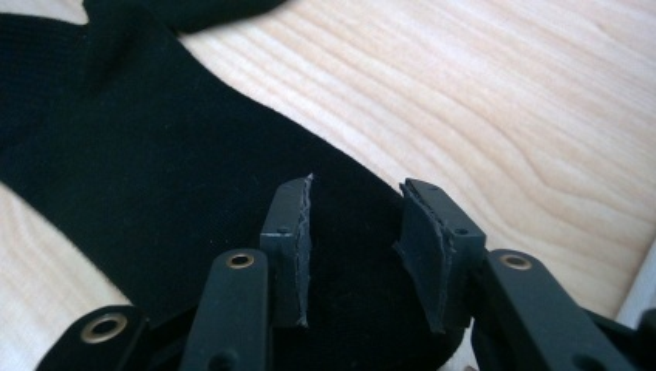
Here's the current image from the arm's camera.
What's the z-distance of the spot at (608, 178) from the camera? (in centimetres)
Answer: Around 12.8 cm.
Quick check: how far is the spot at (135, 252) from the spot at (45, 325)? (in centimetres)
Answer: Around 3.9 cm.
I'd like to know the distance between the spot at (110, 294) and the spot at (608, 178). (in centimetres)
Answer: Around 17.3 cm.
